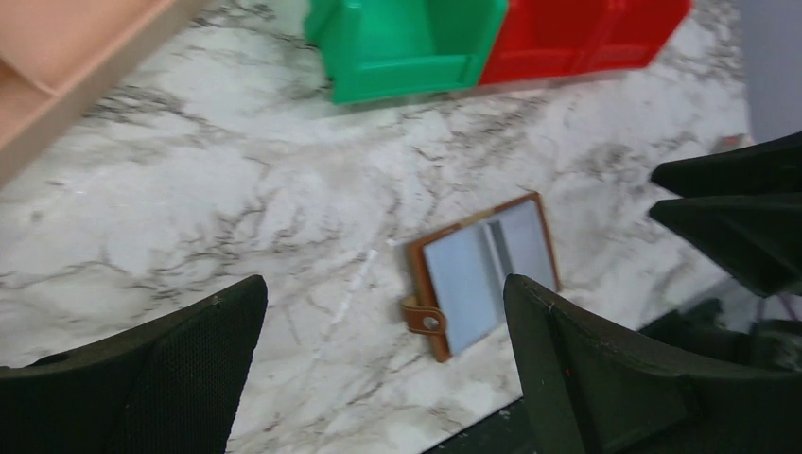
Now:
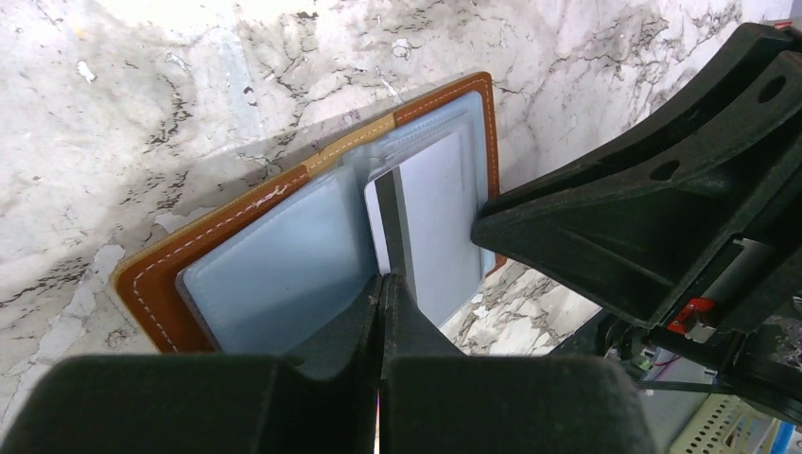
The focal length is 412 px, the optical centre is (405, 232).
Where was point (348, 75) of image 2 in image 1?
[454, 187]
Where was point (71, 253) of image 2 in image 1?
[363, 251]
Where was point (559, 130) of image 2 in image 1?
[565, 209]
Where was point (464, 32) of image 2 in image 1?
[503, 166]
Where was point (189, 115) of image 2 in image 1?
[400, 203]
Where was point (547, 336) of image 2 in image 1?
hidden
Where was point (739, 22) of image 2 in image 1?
[694, 141]
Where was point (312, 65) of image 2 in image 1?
[441, 184]
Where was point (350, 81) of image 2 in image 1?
[455, 189]
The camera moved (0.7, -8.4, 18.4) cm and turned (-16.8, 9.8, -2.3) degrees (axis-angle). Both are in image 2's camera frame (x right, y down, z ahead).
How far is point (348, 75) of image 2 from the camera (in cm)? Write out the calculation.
Match in image 1: (454, 187)
Lens distortion: small
Without the rotation = (454, 187) rotated by (16.8, -9.8, 2.3) degrees = (388, 58)
Disparity in x = 388 - 348 = 40 px
Pixels from centre = 388 - 405 = -17 px
Depth = (focal length · move right - pixels from centre · move ahead) / disparity = (412 · 0.7 - (-17) · 18.4) / 40 = (288.4 - (-312.8)) / 40 = 601.2 / 40 = 15.0 cm
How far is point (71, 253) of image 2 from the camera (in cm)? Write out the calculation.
Match in image 1: (363, 251)
Lens distortion: small
Without the rotation = (363, 251) rotated by (16.8, -9.8, 2.3) degrees = (289, 123)
Disparity in x = 289 - 71 = 218 px
Pixels from centre = 289 - 405 = -116 px
Depth = (focal length · move right - pixels from centre · move ahead) / disparity = (412 · 0.7 - (-116) · 18.4) / 218 = (288.4 - (-2134.4)) / 218 = 2422.8 / 218 = 11.1 cm
